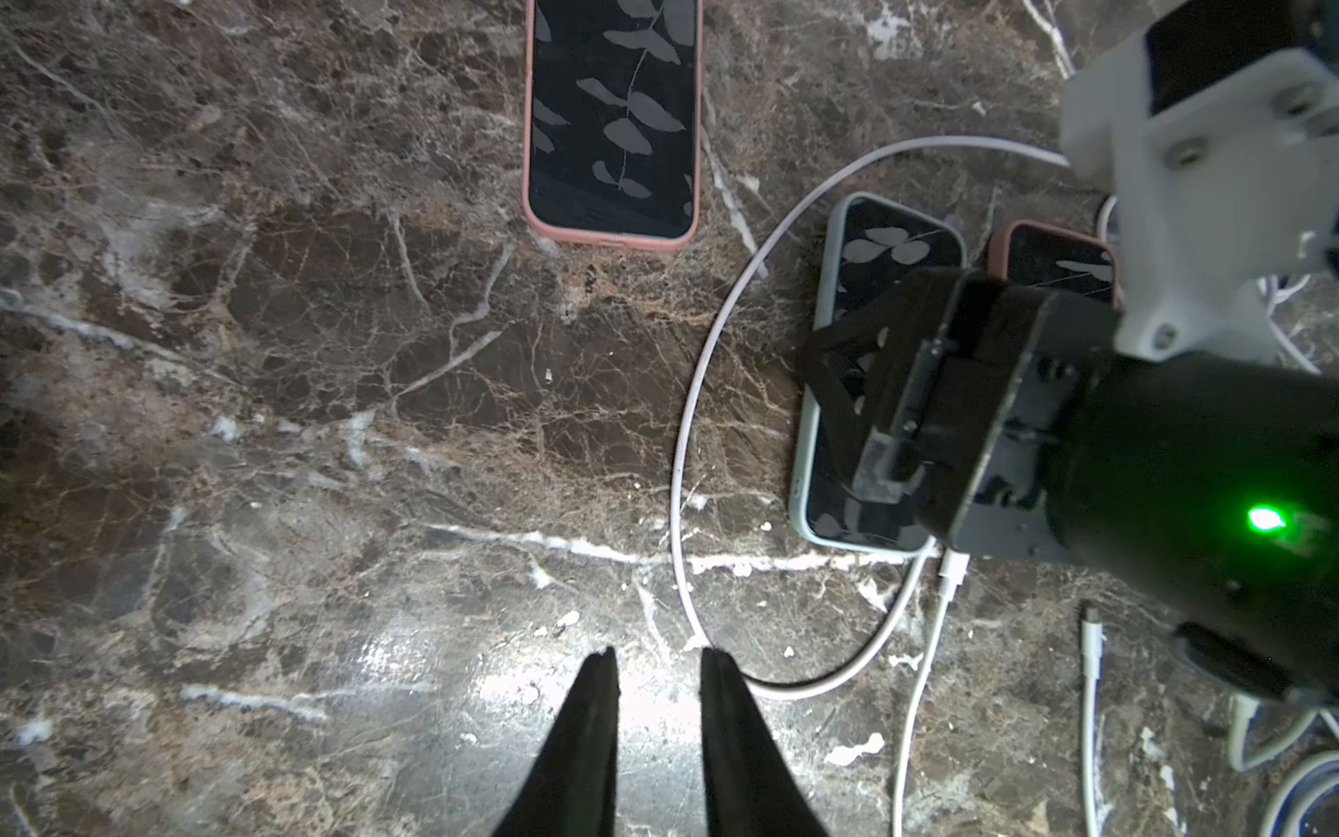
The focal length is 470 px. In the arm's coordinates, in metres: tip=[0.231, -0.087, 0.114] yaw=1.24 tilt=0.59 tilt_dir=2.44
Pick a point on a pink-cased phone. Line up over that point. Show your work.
Pink-cased phone: at (583, 236)
Going straight down, the gripper lands at: (599, 557)
Error right in the image: about -0.008 m
Error up in the image: about 0.126 m
Image right, in the arm's axes = (cos(yaw), sin(yaw)) = (cos(1.24), sin(1.24)) = (0.325, 0.946)
Image up, in the arm's axes = (-sin(yaw), cos(yaw)) = (-0.946, 0.325)
Move = error right * image right + error up * image up = -0.008 * (0.325, 0.946) + 0.126 * (-0.946, 0.325) = (-0.122, 0.033) m
Target = tip + move = (0.231, -0.087) + (-0.122, 0.033) = (0.109, -0.054) m
Distance to move = sqrt((-0.122)^2 + 0.033^2) = 0.126 m
Lined up to begin with (within 0.02 m)? 0.126 >= 0.02, so no
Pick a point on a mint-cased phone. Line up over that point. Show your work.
Mint-cased phone: at (886, 239)
Going straight down, the gripper lands at: (599, 557)
Error right in the image: about 0.125 m
Error up in the image: about 0.131 m
Image right, in the arm's axes = (cos(yaw), sin(yaw)) = (cos(1.24), sin(1.24)) = (0.325, 0.946)
Image up, in the arm's axes = (-sin(yaw), cos(yaw)) = (-0.946, 0.325)
Move = error right * image right + error up * image up = 0.125 * (0.325, 0.946) + 0.131 * (-0.946, 0.325) = (-0.083, 0.161) m
Target = tip + move = (0.231, -0.087) + (-0.083, 0.161) = (0.148, 0.074) m
Distance to move = sqrt((-0.083)^2 + 0.161^2) = 0.181 m
Lined up to begin with (within 0.02 m)? 0.181 >= 0.02, so no
